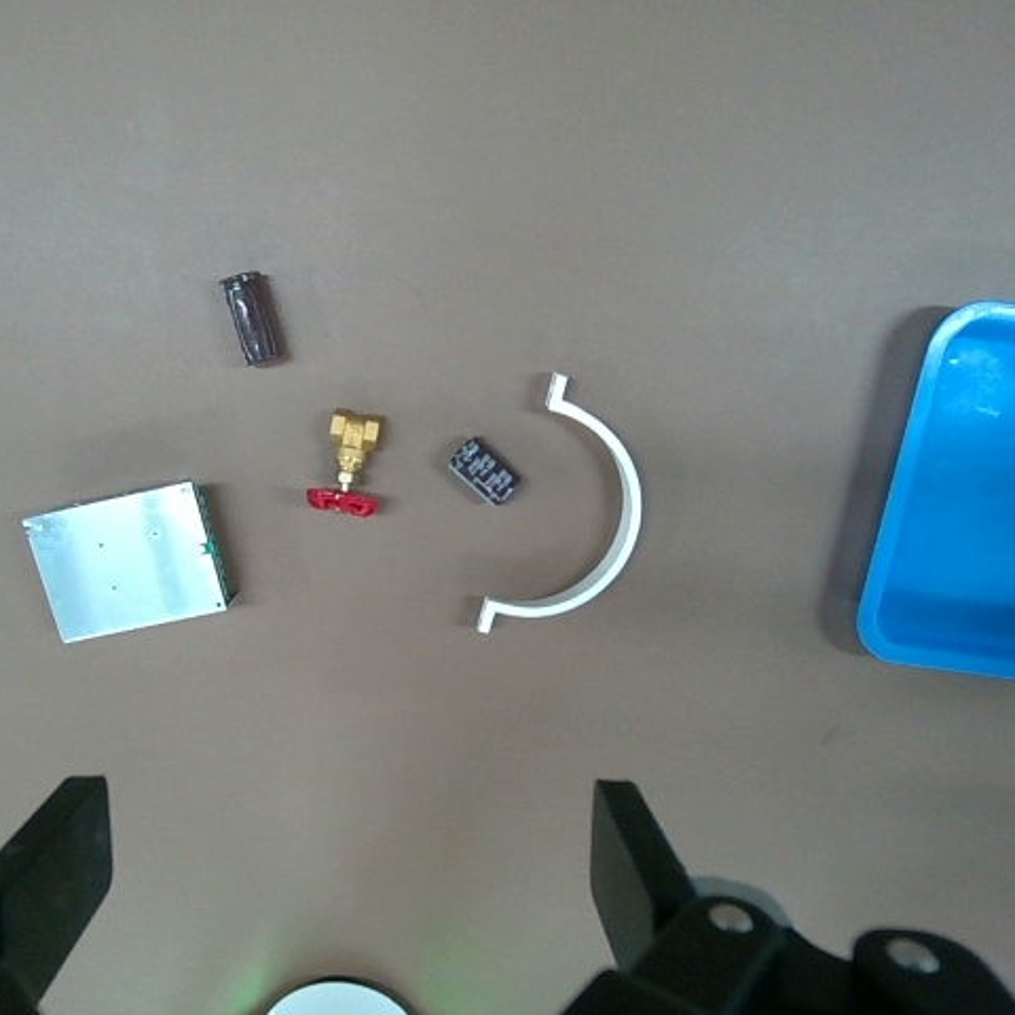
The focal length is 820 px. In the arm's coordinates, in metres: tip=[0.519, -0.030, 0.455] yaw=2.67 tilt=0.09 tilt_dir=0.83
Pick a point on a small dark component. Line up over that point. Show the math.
Small dark component: at (476, 466)
Spot straight below the gripper: (403, 492)
Offset right in the image: about 0.053 m
Offset up in the image: about 0.021 m
Image right, in the arm's axes = (cos(yaw), sin(yaw)) = (cos(2.67), sin(2.67)) = (-0.891, 0.454)
Image up, in the arm's axes = (-sin(yaw), cos(yaw)) = (-0.454, -0.891)
Move = offset right * image right + offset up * image up = 0.053 * (-0.891, 0.454) + 0.021 * (-0.454, -0.891) = (-0.057, 0.005) m
Goal = tip + move = (0.519, -0.030) + (-0.057, 0.005) = (0.462, -0.025) m
Distance to move = sqrt((-0.057)^2 + 0.005^2) = 0.057 m
Lined up before the move (within 0.02 m)? 0.057 >= 0.02, so no
